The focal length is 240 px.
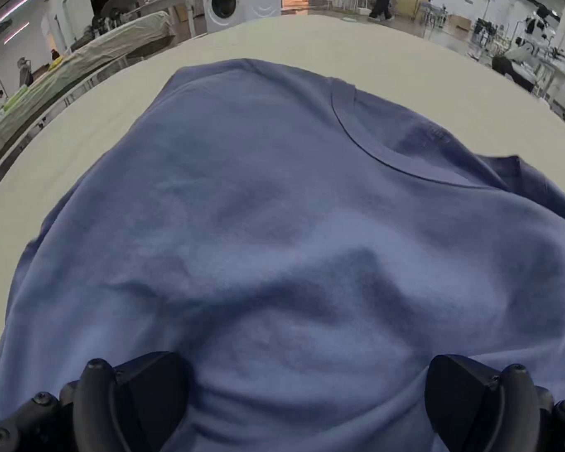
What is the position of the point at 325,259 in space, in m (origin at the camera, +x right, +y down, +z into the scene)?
(0.019, 0.015, 0.102)

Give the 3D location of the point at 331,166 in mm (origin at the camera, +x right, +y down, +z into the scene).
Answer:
(28, -34, 131)

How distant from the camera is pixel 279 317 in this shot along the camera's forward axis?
98 millimetres

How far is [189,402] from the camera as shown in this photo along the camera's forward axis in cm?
8.3

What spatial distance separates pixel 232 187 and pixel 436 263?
11.5 cm

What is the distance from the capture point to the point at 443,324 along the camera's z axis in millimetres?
86

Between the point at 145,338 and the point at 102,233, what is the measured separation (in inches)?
2.81

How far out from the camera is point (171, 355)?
0.264 ft

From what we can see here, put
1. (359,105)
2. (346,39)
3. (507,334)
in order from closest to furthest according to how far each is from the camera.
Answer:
(507,334) < (359,105) < (346,39)

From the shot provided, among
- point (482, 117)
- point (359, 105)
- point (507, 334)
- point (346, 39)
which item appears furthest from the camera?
point (346, 39)

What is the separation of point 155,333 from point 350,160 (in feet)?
0.468

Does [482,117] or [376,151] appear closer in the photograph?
[376,151]

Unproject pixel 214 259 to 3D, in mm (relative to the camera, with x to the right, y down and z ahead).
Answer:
(-33, 15, 109)

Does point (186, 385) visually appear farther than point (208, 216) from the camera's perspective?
No

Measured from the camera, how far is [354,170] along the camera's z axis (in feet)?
0.426

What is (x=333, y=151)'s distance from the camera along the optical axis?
136 millimetres

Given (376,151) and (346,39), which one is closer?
(376,151)

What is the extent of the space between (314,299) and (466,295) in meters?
0.079

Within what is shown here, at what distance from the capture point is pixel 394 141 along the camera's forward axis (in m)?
0.141

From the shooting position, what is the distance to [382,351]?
8.9cm

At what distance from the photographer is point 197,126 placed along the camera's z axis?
0.451 feet

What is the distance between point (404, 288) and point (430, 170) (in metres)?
0.073

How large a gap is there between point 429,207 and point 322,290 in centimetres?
7.3
